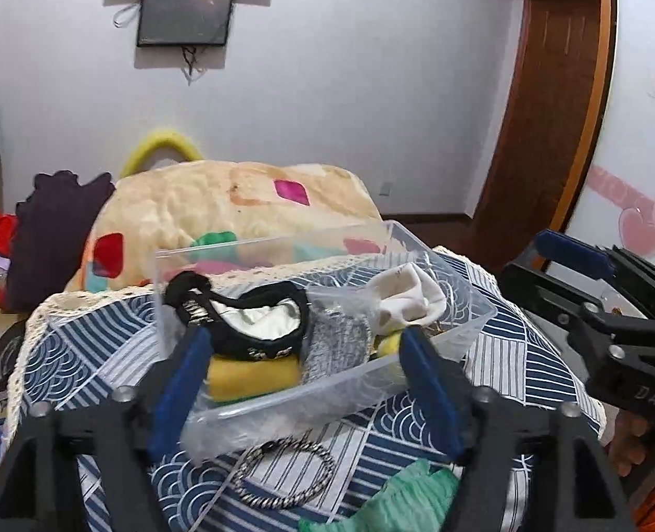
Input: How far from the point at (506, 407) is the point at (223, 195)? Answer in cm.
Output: 69.2
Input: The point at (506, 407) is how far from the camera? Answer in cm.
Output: 7.1
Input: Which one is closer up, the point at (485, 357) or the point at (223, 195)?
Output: point at (485, 357)
